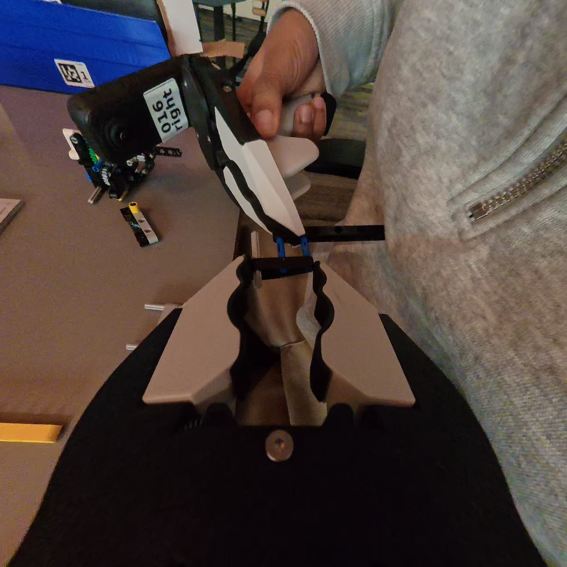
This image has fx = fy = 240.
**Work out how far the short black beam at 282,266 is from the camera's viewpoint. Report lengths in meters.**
0.143 m

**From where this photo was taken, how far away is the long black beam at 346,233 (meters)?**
0.155 m

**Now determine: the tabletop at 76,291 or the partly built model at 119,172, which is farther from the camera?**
The partly built model

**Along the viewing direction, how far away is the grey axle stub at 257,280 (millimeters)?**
141 mm

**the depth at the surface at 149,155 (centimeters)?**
24.5 cm

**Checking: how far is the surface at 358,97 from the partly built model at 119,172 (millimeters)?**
3749 mm

